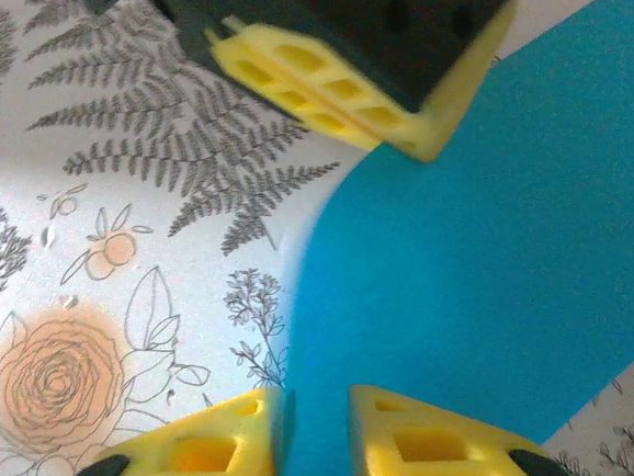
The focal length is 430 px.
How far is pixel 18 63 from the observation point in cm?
16.0

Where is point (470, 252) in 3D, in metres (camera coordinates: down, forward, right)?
(0.004, 0.125, 0.045)

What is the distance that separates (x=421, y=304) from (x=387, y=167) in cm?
4.1

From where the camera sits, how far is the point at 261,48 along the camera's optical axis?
8.2cm

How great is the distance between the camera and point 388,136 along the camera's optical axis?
103 millimetres

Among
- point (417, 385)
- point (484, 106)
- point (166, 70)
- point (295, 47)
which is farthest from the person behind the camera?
point (166, 70)

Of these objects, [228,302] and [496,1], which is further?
[228,302]

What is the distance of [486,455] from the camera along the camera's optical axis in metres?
0.062

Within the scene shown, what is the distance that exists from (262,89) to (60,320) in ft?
0.313

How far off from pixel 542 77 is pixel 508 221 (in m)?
0.053

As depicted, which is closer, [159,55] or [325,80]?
[325,80]

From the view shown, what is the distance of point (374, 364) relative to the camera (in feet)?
0.380

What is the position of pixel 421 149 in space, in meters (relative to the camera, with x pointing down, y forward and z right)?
(-0.021, 0.104, 0.025)

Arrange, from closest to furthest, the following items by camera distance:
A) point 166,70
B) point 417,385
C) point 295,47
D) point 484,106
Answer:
point 295,47
point 417,385
point 484,106
point 166,70

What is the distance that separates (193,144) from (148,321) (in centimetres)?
6.3

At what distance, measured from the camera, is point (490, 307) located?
12.3cm

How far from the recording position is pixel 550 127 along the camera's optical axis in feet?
0.450

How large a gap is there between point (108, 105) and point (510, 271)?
148 mm

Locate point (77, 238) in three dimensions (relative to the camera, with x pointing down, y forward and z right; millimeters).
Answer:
(0, 140, -79)

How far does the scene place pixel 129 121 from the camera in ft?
0.503

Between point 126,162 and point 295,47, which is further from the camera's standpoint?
point 126,162

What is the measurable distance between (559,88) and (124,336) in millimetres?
161

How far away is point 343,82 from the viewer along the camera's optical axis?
0.087m
